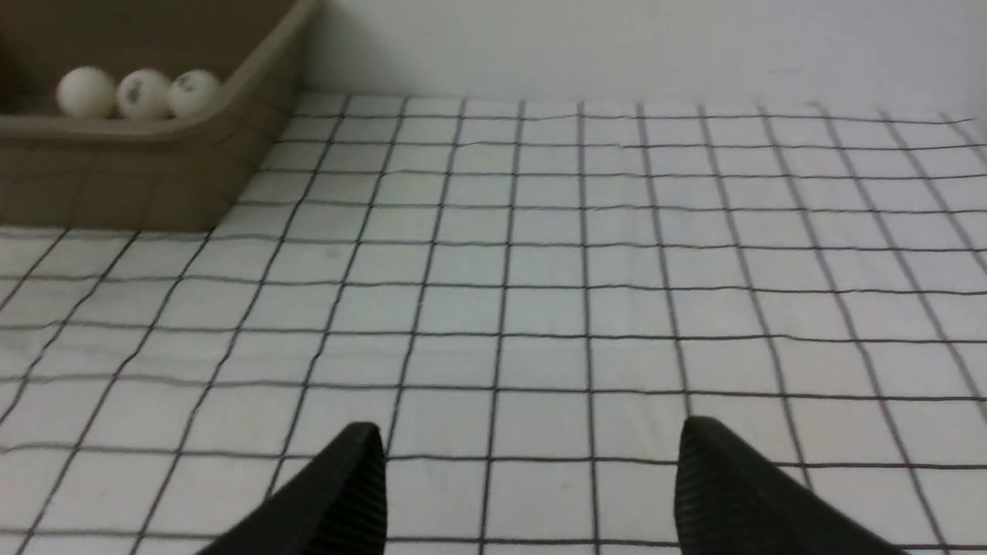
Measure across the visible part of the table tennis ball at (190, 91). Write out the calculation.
Actual size: about 4.2 cm
Edges: (171, 111), (210, 73)
Size in the image = sqrt((210 - 171)^2 + (111 - 73)^2) = 54 px
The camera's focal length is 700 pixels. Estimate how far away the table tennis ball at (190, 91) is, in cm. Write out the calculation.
Distance = focal length * actual size / size in the image = 700 * 4.2 / 54 = 54.4 cm
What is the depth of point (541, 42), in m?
0.573
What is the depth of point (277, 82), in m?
0.550
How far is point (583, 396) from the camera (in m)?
0.383
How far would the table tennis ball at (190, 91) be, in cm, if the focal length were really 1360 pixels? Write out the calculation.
Distance = focal length * actual size / size in the image = 1360 * 4.2 / 54 = 105.8 cm
